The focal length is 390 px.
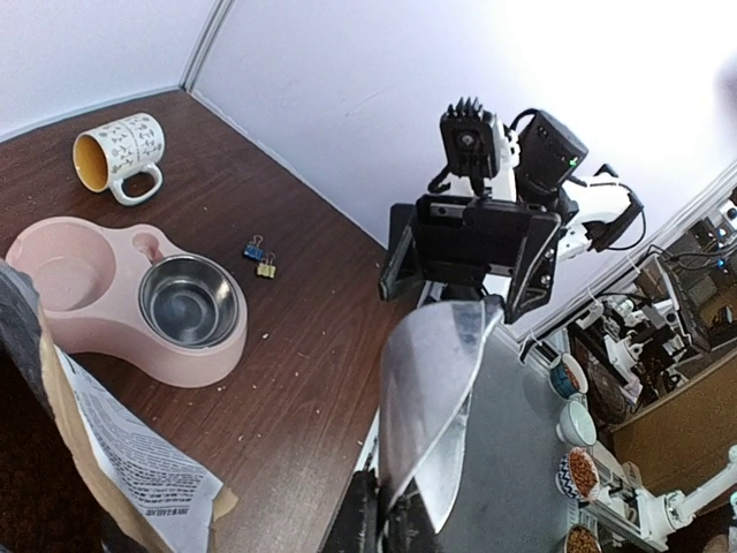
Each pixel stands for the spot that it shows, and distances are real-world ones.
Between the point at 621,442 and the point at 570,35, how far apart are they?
306.2 cm

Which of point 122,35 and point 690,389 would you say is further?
point 690,389

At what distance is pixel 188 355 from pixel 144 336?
0.049 metres

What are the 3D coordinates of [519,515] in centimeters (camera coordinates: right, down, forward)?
(23.5, 37.6, 53.9)

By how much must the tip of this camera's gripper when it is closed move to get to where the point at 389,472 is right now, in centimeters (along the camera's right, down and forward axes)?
(0.2, -0.7, -0.3)

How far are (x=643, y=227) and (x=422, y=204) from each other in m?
0.579

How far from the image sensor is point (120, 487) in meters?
0.088

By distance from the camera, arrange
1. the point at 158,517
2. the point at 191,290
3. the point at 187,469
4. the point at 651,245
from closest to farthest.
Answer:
the point at 158,517 → the point at 187,469 → the point at 191,290 → the point at 651,245

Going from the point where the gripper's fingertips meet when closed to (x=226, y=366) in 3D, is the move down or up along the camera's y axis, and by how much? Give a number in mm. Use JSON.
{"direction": "down", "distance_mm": 35}

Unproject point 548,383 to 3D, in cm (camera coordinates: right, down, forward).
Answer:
(41.1, 22.8, 85.8)

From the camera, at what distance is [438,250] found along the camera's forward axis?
12.11 inches

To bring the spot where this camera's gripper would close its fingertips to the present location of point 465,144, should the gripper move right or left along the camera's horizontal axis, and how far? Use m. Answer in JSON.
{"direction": "right", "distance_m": 0.055}

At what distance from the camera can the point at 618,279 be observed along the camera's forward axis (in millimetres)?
719

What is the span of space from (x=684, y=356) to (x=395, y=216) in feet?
13.283

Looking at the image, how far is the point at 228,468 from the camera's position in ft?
1.160

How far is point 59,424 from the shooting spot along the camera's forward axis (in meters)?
0.070

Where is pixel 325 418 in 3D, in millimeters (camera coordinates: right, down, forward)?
(-67, 163, 465)

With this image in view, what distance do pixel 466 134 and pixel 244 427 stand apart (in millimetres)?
364

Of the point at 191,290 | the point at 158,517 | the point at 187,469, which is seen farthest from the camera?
the point at 191,290

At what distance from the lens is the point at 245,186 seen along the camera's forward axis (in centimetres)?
65.3

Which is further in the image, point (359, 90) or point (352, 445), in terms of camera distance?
point (359, 90)

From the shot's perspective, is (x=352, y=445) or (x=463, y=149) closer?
(x=463, y=149)

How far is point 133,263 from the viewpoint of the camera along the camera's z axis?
370 millimetres

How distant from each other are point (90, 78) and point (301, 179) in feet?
1.625

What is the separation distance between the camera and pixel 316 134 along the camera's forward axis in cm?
76.5

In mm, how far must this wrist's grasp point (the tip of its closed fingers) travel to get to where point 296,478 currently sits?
350

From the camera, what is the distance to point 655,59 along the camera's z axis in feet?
1.628
